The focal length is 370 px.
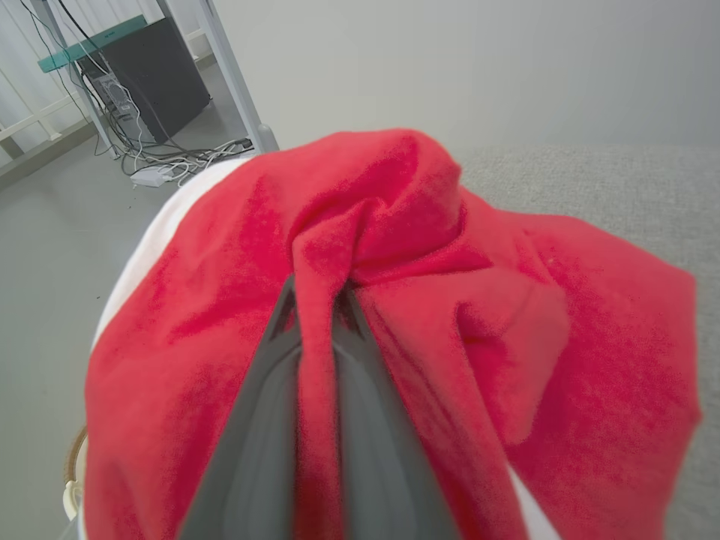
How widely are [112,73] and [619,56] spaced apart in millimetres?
1711

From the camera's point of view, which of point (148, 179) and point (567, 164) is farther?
point (148, 179)

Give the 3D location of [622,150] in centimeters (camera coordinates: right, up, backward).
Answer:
(19.7, 9.0, -28.2)

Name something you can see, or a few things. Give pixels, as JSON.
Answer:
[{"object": "red garment", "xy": [523, 337]}]

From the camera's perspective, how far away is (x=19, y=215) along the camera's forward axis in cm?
144.0

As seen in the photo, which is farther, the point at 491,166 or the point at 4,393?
the point at 4,393

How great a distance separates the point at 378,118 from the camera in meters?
0.663

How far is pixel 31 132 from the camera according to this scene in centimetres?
187.4

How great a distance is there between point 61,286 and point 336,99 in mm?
972

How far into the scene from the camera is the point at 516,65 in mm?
500

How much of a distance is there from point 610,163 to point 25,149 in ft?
8.928

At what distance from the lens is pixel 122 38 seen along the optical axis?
135.5 cm

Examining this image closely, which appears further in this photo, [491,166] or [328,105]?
[328,105]

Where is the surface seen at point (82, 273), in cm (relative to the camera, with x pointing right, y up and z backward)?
(-82.7, -1.1, -101.3)

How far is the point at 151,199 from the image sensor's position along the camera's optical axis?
123.1 centimetres

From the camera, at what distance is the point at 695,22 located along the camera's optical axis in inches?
15.24

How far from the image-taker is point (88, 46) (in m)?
1.240

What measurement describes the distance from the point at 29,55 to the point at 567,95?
104.95 inches
